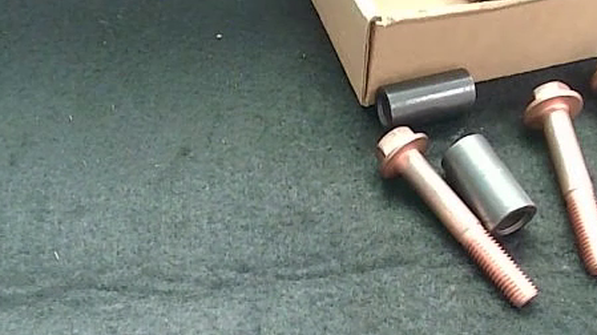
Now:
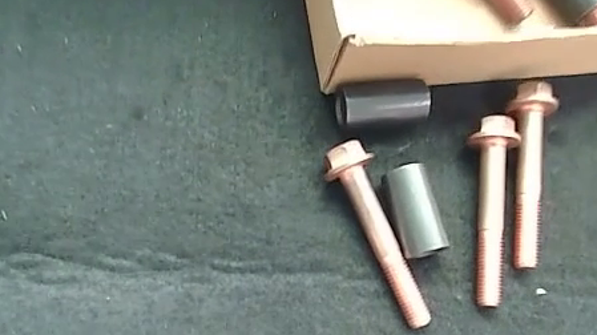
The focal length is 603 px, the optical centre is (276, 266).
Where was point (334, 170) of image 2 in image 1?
[388, 158]
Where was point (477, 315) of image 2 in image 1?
[594, 285]
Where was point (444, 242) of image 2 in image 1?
[527, 201]
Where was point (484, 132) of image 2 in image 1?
[538, 99]
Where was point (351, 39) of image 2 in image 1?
[378, 21]
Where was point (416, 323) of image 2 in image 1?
[521, 298]
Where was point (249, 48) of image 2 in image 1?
[285, 85]
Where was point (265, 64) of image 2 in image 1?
[302, 95]
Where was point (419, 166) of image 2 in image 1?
[476, 137]
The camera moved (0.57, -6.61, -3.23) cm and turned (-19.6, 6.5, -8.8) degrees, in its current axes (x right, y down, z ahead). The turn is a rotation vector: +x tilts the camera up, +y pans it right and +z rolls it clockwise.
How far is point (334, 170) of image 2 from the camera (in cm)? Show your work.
Match in image 1: (388, 158)
Lens distortion: small
Without the rotation = (388, 158) rotated by (19.6, -6.5, 8.8) degrees = (361, -57)
Parallax in y = -57 - 170 = -227 px
Pixels from centre = -57 - 266 = -323 px
Depth = (focal length * move down - pixels from centre * move ahead) / parallax = (603 * (-6.61) - (-323) * (-3.23)) / (-227) = (-3985.83 - 1043.29) / (-227) = -5029.12 / (-227) = 22.2 cm
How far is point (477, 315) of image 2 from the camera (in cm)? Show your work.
Match in image 1: (594, 285)
Lens distortion: small
Without the rotation = (594, 285) rotated by (19.6, -6.5, 8.8) degrees = (529, 122)
Parallax in y = 122 - 315 = -193 px
Pixels from centre = 122 - 266 = -144 px
Depth = (focal length * move down - pixels from centre * move ahead) / parallax = (603 * (-6.61) - (-144) * (-3.23)) / (-193) = (-3985.83 - 465.12) / (-193) = -4450.95 / (-193) = 23.1 cm
